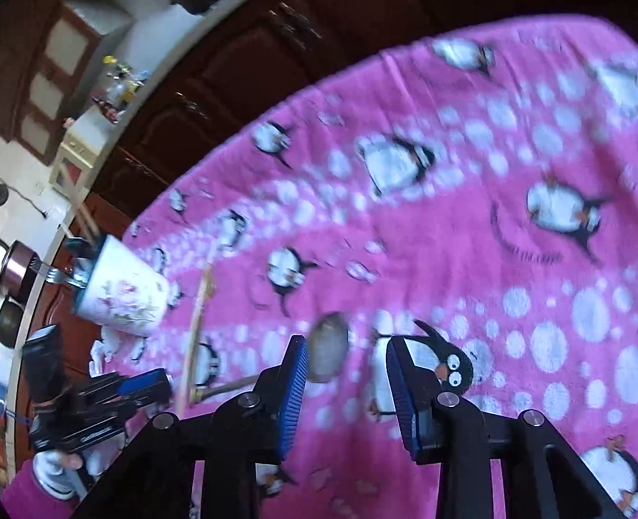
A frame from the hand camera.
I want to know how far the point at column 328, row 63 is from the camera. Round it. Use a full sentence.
The camera is separated from the point at column 328, row 63 by 27 in.
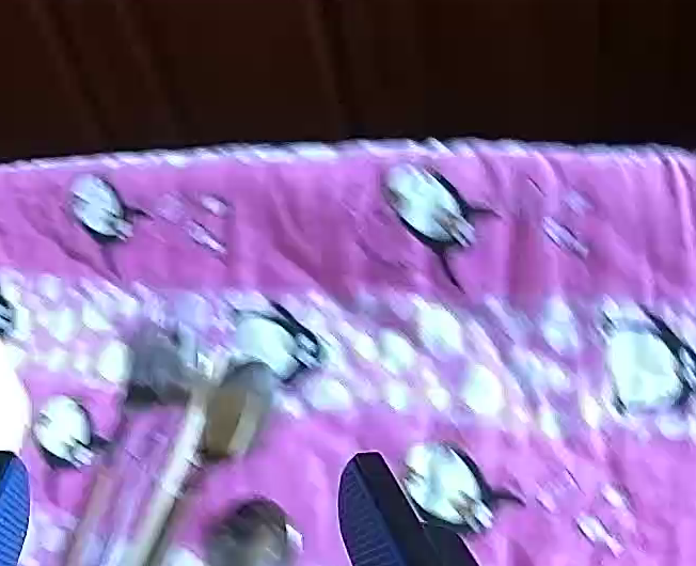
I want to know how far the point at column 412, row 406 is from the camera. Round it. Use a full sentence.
The camera is separated from the point at column 412, row 406 by 12 in.
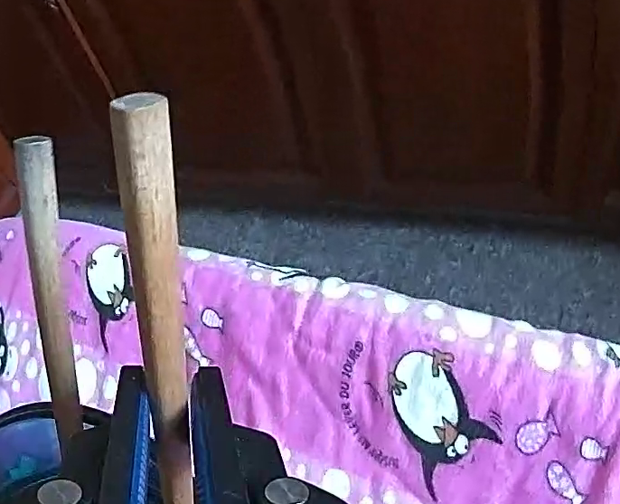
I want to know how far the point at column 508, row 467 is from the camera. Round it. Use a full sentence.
The camera is separated from the point at column 508, row 467 by 8 in.
